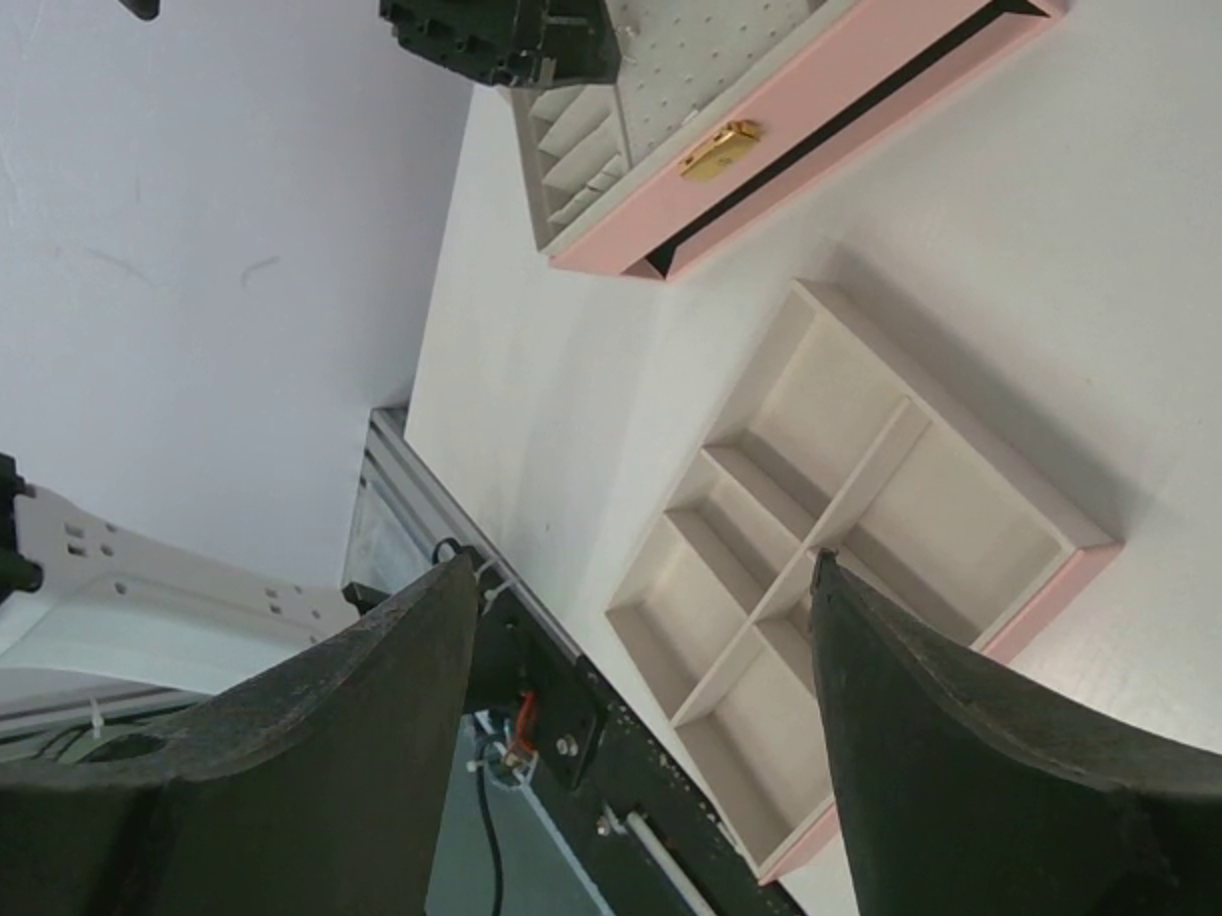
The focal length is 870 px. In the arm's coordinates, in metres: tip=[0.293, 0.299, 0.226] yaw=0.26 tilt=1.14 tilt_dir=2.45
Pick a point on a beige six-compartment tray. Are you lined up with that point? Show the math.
Beige six-compartment tray: at (851, 465)
Where the gripper would land if lowered straight down: (1156, 506)
Offset right in the picture ≈ -0.123 m
Offset up in the picture ≈ 0.010 m
Picture right, in the arm's axes = (cos(yaw), sin(yaw)) = (cos(0.26), sin(0.26)) = (0.966, 0.257)
Picture up, in the arm's axes = (-sin(yaw), cos(yaw)) = (-0.257, 0.966)
Move = offset right × picture right + offset up × picture up = -0.123 × (0.966, 0.257) + 0.010 × (-0.257, 0.966) = (-0.121, -0.022) m
New position = tip + move = (0.293, 0.299) + (-0.121, -0.022) = (0.172, 0.277) m
Length of the move = √((-0.121)² + (-0.022)²) = 0.123 m
Lined up (within 0.02 m)? 0.123 ≥ 0.02, so no
